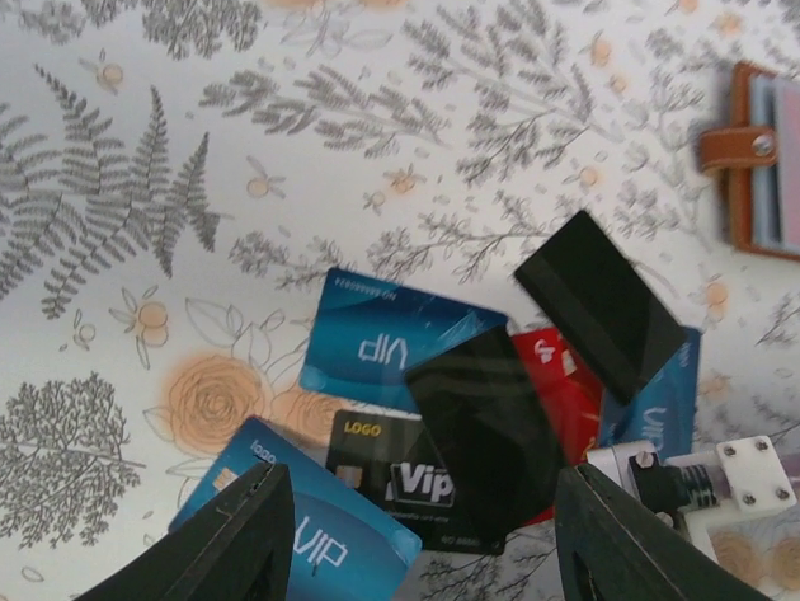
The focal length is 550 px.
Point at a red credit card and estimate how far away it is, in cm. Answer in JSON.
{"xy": [566, 384], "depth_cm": 25.9}
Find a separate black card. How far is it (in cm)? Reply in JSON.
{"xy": [382, 460], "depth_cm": 23.5}
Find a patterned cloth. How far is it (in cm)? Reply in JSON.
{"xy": [159, 149], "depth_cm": 22.5}
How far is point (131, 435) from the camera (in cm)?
21.2
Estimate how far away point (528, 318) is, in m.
0.259
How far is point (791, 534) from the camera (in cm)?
28.5
